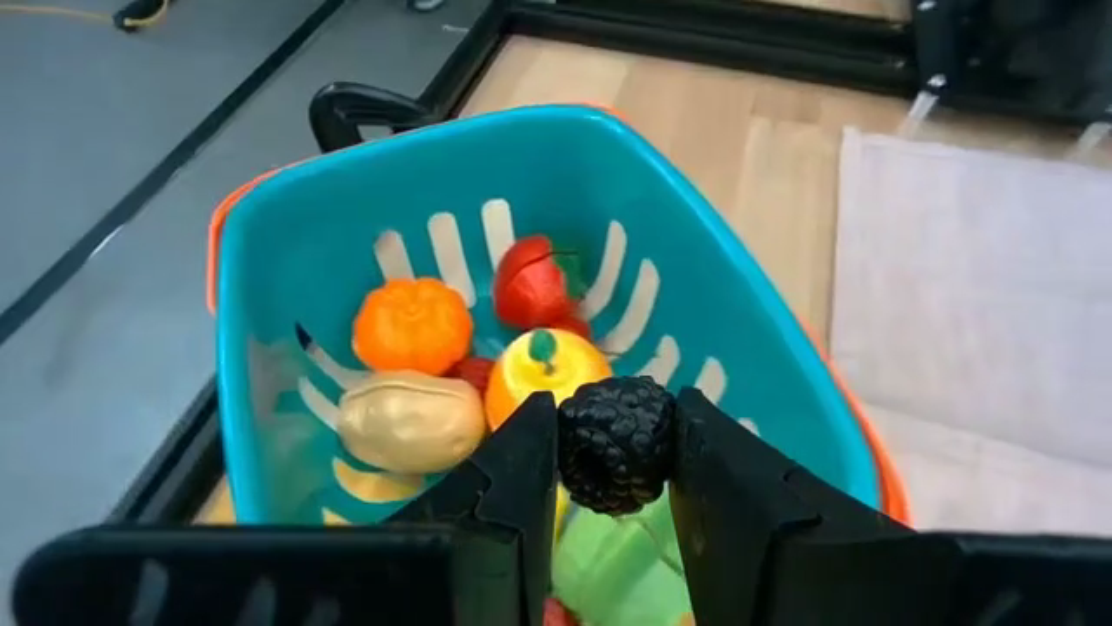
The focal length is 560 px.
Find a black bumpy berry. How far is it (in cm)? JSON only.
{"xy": [612, 446], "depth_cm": 9.5}
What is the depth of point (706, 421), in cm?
8.8
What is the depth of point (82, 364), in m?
1.24
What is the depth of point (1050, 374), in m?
0.27
